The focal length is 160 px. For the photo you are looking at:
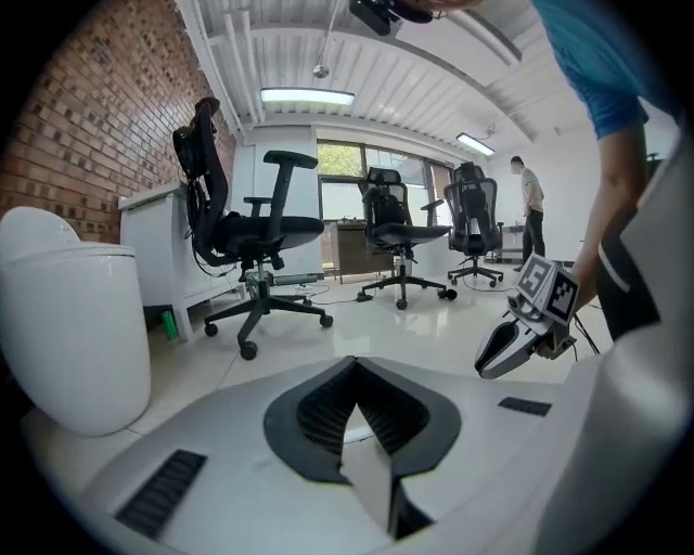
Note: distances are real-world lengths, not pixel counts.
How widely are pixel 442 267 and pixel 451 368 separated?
2.05m

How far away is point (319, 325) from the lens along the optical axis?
824 mm

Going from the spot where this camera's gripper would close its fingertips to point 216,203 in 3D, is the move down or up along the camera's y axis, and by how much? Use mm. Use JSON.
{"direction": "up", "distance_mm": 316}

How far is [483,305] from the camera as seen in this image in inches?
34.59

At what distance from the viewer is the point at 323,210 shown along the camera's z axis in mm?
2787

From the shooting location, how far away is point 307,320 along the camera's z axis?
908 mm

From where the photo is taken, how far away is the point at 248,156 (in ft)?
6.81

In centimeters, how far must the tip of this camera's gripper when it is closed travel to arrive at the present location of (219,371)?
62.1

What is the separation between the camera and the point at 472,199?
1.29m

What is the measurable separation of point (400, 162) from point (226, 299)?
4.00 meters

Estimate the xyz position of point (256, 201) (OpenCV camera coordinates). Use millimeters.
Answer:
(-649, -497, 988)

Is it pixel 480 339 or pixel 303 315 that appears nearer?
pixel 480 339

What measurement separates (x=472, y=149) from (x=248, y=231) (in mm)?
5144

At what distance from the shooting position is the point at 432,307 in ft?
3.19

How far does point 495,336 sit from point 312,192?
108.88 inches

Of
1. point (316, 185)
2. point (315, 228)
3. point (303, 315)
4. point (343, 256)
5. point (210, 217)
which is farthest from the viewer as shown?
point (316, 185)

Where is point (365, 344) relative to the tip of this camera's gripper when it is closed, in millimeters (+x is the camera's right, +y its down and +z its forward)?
(54, 231, 505)

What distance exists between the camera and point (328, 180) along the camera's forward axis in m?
2.72

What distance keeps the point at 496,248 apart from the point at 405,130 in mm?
3005

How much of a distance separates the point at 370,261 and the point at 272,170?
2111 millimetres

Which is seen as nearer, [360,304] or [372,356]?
[372,356]

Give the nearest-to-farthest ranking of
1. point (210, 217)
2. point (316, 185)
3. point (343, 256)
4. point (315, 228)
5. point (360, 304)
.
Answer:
point (210, 217)
point (315, 228)
point (360, 304)
point (343, 256)
point (316, 185)

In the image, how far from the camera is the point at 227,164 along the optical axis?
1.80 metres

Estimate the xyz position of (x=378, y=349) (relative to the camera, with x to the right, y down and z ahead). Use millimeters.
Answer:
(106, 285, 566)

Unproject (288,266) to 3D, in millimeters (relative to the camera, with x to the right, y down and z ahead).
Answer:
(-949, -103, 2438)

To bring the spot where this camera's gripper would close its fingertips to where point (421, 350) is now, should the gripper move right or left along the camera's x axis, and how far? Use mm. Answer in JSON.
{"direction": "right", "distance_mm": 246}
